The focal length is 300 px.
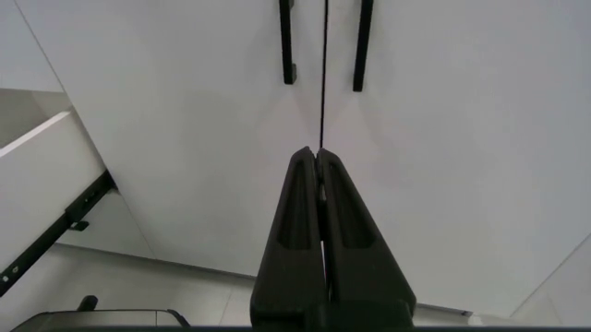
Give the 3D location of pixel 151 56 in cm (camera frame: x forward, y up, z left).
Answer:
(39.0, 14.6, 17.9)

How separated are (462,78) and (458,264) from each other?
34.8cm

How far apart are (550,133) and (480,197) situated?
12.0cm

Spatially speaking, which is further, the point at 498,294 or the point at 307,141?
the point at 498,294

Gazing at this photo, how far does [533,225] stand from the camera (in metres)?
0.441

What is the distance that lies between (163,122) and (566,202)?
587mm

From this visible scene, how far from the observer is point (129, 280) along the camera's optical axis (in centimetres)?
76.8

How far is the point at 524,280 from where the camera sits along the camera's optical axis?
521mm

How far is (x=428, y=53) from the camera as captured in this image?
325 millimetres

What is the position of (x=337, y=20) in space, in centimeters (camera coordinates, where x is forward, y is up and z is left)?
(32.3, 16.0, -5.2)

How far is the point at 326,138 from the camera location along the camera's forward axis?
418 mm

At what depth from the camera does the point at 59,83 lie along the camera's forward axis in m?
0.453

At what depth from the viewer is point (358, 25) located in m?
0.322

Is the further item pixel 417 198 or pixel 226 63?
pixel 417 198

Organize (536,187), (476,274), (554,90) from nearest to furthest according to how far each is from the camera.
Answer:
(554,90) → (536,187) → (476,274)

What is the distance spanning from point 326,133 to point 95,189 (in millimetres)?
442

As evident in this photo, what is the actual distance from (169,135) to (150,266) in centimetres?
47.9

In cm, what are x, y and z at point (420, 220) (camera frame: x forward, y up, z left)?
(47.9, -8.4, -20.9)

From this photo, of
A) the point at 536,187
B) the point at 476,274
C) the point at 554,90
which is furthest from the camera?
the point at 476,274

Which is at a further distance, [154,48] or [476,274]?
[476,274]

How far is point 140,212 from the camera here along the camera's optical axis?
0.621m

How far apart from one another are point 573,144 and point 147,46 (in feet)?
1.774

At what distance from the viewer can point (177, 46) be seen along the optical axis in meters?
0.374
